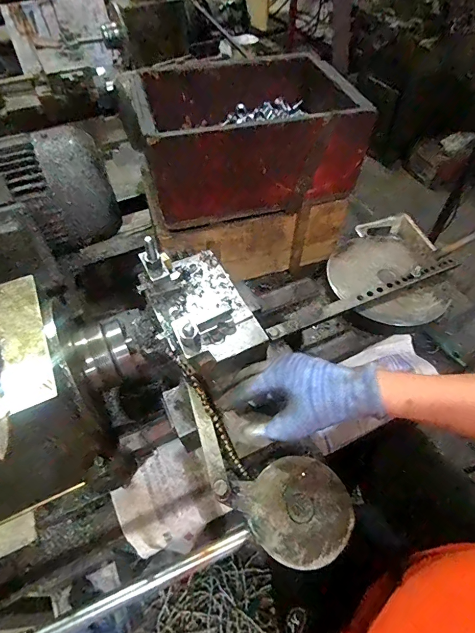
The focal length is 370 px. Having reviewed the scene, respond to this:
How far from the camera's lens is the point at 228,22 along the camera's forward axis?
46.24 inches

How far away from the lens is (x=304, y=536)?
35.8 centimetres

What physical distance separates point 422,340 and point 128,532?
1.874ft

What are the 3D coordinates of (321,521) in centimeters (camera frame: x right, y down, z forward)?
(8.2, 20.1, 36.4)

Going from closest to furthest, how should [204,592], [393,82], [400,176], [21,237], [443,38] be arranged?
[21,237]
[204,592]
[443,38]
[393,82]
[400,176]

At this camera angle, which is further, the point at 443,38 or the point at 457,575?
the point at 443,38

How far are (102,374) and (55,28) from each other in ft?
8.415

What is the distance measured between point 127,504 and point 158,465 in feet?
0.208

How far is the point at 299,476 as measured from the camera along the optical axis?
1.271 ft

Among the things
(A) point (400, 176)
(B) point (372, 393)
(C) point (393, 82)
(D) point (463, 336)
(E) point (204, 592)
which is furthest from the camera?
(A) point (400, 176)

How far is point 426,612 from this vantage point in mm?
369

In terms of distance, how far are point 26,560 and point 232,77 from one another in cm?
83.0

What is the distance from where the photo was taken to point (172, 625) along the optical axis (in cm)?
98.3

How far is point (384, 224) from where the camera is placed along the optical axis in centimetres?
82.7

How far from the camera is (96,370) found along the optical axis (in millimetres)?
388

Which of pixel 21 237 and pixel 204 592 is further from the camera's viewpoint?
pixel 204 592

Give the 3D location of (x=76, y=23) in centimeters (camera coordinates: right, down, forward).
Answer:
(-93.6, -170.2, 216.0)

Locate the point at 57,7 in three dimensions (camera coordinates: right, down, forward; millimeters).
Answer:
(-1009, -1733, 2082)

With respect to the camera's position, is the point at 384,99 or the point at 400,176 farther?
the point at 400,176

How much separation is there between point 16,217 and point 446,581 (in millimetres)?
666

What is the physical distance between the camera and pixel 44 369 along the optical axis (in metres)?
0.325

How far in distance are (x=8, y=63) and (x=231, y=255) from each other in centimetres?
241.5

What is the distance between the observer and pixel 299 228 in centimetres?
70.1
